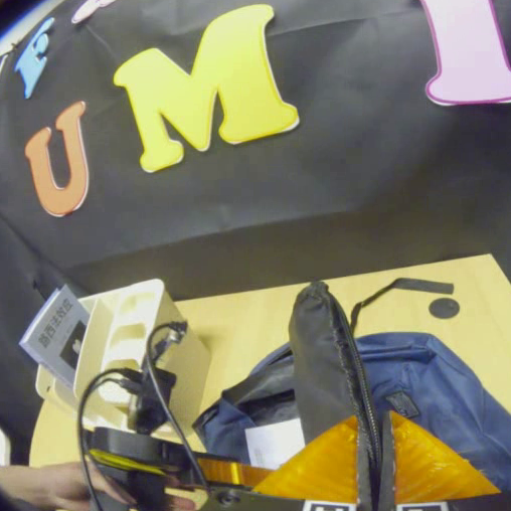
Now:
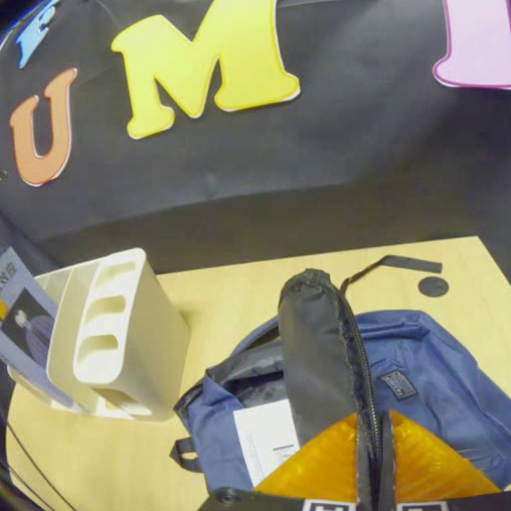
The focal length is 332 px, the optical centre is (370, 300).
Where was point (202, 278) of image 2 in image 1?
[222, 304]
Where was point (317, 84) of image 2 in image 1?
[315, 111]
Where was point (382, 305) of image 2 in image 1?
[392, 327]
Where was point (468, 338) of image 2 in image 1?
[475, 359]
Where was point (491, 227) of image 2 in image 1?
[504, 245]
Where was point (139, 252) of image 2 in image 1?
[158, 283]
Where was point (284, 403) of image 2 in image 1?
[295, 421]
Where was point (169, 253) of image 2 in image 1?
[188, 282]
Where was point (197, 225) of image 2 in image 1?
[215, 253]
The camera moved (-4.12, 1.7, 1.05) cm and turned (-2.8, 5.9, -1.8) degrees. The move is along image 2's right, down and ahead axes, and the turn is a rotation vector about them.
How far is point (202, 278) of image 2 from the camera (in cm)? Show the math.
In image 1: (222, 304)
Lens distortion: too large to triangulate
Depth ≈ 68.2 cm
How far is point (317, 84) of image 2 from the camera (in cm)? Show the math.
In image 1: (315, 111)
Lens distortion: too large to triangulate
Depth ≈ 42.4 cm
